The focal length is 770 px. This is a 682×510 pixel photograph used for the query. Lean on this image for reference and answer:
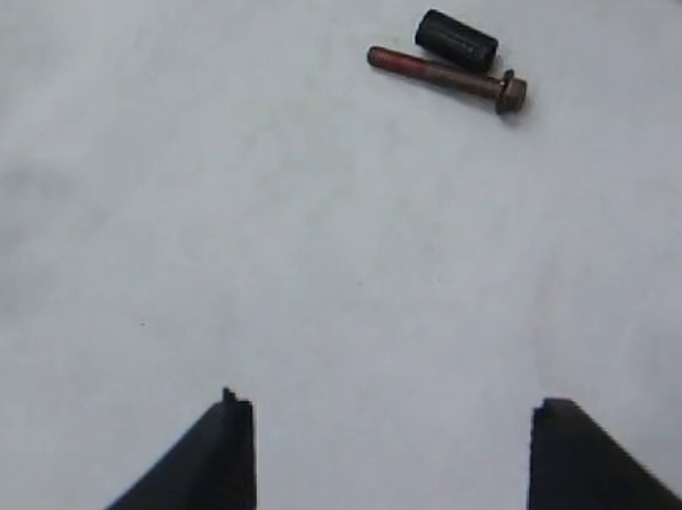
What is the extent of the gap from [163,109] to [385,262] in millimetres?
142

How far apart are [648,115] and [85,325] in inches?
11.18

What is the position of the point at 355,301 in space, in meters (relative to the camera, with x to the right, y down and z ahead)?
(0.007, 0.021, 0.356)

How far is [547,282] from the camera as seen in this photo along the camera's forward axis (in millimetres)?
343

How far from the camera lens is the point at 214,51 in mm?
401

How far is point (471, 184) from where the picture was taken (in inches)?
14.17

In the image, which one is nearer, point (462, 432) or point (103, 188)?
point (462, 432)

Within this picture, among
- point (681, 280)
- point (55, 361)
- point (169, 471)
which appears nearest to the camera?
point (169, 471)

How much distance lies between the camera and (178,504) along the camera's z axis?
0.283 feet

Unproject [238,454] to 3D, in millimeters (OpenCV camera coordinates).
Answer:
(-14, 27, 106)

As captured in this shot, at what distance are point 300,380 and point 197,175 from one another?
0.376 ft

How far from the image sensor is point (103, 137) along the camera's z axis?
399mm

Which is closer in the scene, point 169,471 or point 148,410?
point 169,471

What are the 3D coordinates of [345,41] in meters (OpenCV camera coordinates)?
(0.002, -0.109, 0.389)

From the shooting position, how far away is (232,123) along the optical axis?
38.9 centimetres

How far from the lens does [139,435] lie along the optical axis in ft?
1.173

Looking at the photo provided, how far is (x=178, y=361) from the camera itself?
0.363 m

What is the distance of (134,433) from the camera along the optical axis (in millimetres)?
358

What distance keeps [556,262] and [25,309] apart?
252 millimetres

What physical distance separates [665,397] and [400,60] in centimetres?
19.5

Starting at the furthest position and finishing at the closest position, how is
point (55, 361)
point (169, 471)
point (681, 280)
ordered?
point (55, 361) → point (681, 280) → point (169, 471)

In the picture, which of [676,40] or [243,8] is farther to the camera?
[243,8]

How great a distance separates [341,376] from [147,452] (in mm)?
92
